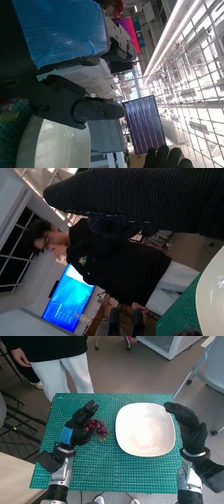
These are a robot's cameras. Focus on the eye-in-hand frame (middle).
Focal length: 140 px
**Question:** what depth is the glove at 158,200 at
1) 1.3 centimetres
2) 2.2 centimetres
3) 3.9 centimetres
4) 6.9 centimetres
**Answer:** 4

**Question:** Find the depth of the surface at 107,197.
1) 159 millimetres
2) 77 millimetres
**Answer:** 2

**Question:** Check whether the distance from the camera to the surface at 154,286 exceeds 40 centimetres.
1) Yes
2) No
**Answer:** 1

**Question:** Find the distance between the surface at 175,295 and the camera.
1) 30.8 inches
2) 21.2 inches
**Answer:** 1

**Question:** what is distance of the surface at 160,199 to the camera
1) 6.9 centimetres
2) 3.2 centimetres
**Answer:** 1

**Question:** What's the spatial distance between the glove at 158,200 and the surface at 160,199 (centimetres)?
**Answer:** 0.1 centimetres

